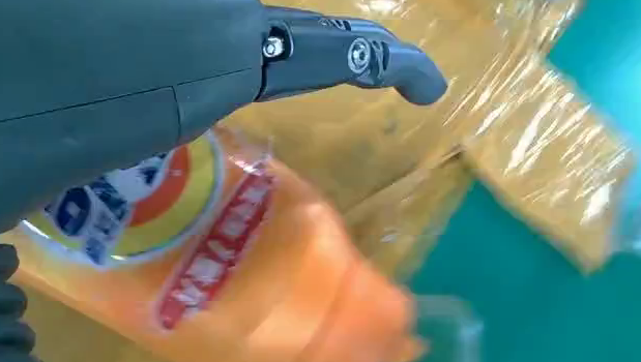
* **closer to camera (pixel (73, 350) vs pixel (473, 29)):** Pixel (73, 350)
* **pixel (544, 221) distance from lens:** 23.4 cm
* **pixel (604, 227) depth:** 24.3 cm
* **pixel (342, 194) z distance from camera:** 20.7 cm
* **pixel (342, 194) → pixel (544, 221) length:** 11.2 cm
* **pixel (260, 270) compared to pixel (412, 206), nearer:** Pixel (260, 270)
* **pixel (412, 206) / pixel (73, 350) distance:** 15.8 cm
